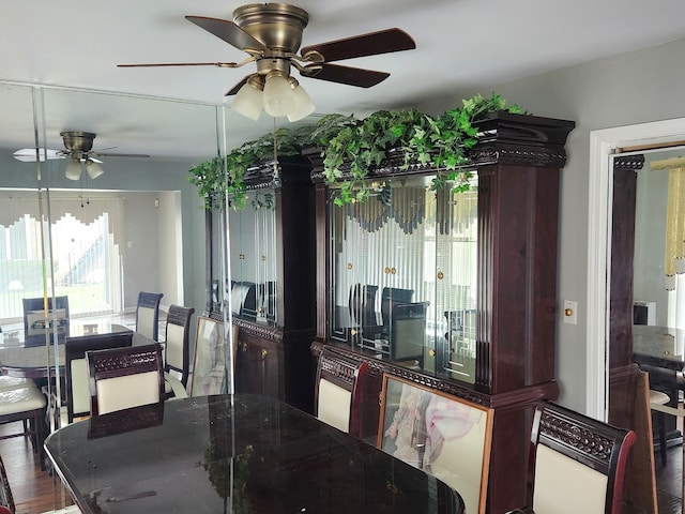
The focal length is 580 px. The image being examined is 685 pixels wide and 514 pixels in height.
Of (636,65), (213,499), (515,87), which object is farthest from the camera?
(515,87)

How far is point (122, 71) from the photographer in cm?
289

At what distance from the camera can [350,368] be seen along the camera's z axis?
8.73 ft

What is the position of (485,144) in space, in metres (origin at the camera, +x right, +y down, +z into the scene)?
(0.64, -0.51, 2.63)

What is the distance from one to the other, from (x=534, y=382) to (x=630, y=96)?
1.40 meters

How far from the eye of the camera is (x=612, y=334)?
2805 millimetres

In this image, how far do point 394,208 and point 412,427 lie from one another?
1.22 meters

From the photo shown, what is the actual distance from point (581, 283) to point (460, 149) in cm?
89

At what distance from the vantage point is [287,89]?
189 cm

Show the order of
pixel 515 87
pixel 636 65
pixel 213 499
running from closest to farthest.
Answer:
pixel 213 499
pixel 636 65
pixel 515 87

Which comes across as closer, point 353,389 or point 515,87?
point 353,389

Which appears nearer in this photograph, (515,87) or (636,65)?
(636,65)

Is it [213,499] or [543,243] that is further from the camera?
[543,243]

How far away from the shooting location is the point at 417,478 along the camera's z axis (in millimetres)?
1942

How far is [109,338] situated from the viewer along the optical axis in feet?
11.7

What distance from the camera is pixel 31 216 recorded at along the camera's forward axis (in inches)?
126

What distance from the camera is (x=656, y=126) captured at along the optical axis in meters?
2.51

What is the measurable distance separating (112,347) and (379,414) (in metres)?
1.68

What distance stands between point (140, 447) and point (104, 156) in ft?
6.42

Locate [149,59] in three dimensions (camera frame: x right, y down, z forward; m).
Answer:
(-0.89, -0.91, 2.68)

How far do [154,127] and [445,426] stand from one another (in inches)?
99.2

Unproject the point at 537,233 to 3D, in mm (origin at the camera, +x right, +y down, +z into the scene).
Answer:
(949, -112, 2830)

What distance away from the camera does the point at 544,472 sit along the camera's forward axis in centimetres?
195
